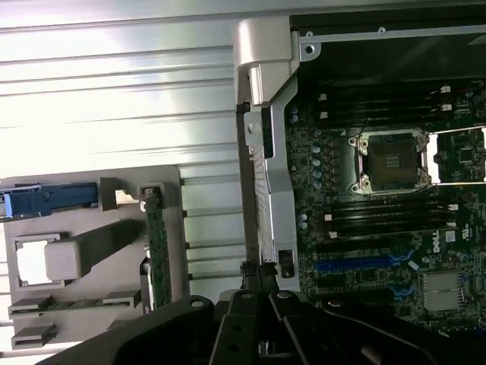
The direct distance between the CPU socket seen at (x=391, y=160) and the motherboard seen at (x=380, y=227) works out to 8 centimetres.
Edge to edge, the CPU socket spans 8 centimetres.
Of the pair the gpu and the CPU socket, the one farther out is the CPU socket.
The motherboard is at a depth of 35 centimetres.
